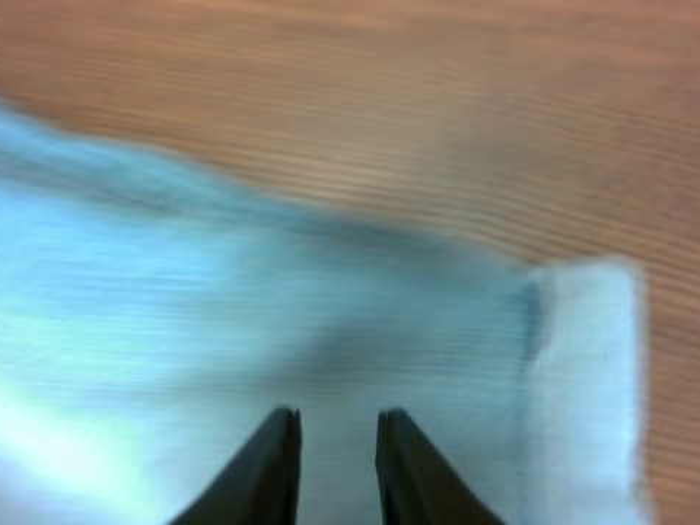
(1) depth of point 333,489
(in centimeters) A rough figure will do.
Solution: 18 centimeters
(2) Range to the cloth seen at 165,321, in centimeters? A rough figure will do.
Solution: 19 centimeters
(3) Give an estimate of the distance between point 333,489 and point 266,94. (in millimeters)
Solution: 160 millimeters
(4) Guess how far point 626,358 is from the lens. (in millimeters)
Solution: 183 millimeters
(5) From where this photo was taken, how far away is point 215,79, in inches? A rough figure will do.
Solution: 8 inches
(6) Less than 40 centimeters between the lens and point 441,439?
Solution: Yes
